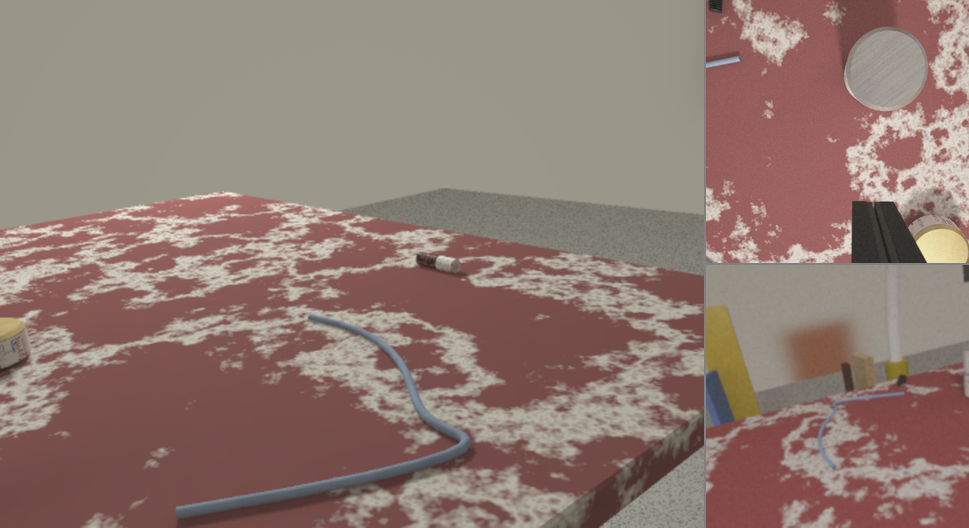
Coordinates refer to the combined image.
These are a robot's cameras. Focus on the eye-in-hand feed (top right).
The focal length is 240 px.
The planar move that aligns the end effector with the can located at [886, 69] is 2.6 cm right and 7.2 cm up.
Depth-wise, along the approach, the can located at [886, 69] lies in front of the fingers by 12.2 cm.
